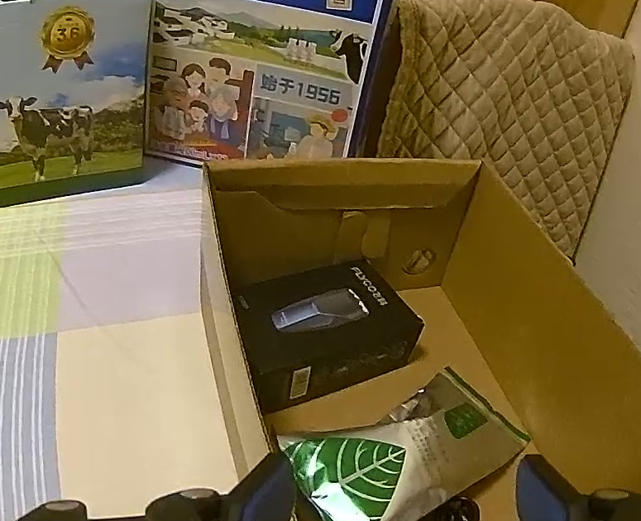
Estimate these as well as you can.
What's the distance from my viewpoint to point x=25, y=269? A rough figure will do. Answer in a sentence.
The camera is separated from point x=25, y=269 by 48 centimetres.

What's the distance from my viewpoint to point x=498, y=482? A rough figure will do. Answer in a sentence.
The camera is separated from point x=498, y=482 by 38 centimetres.

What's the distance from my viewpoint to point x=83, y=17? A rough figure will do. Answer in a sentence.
The camera is separated from point x=83, y=17 by 46 centimetres.

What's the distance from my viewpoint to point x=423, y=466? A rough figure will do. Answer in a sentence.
The camera is separated from point x=423, y=466 by 33 centimetres.

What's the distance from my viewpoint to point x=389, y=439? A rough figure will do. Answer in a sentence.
The camera is separated from point x=389, y=439 by 33 centimetres.

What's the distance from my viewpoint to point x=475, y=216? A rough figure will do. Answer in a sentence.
The camera is separated from point x=475, y=216 by 47 centimetres.

